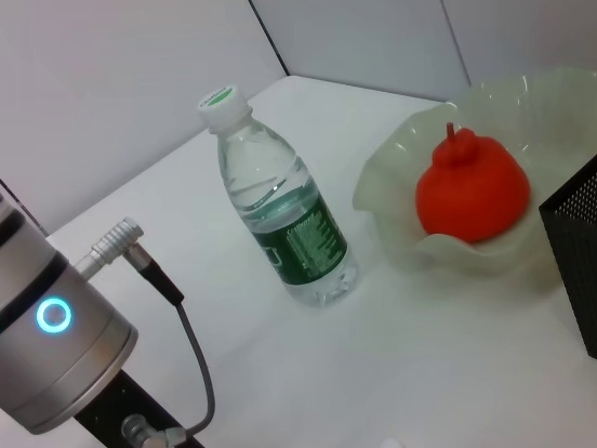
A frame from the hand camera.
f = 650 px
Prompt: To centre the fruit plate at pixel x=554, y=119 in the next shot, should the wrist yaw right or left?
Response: right

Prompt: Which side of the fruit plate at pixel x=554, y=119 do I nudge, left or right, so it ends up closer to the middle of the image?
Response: right

